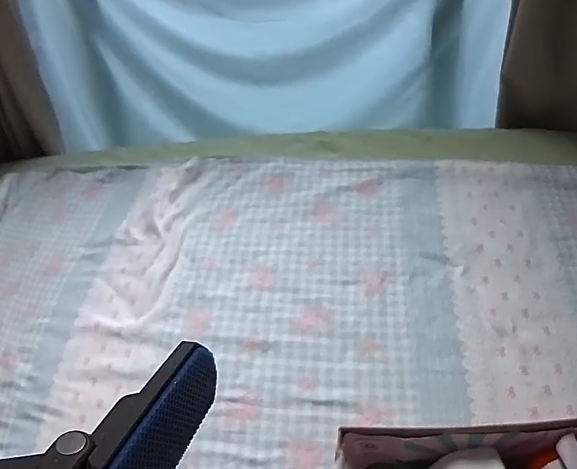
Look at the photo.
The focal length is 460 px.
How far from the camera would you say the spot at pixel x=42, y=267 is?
0.808 meters
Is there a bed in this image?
yes
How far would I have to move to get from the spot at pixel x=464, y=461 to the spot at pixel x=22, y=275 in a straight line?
0.831 meters
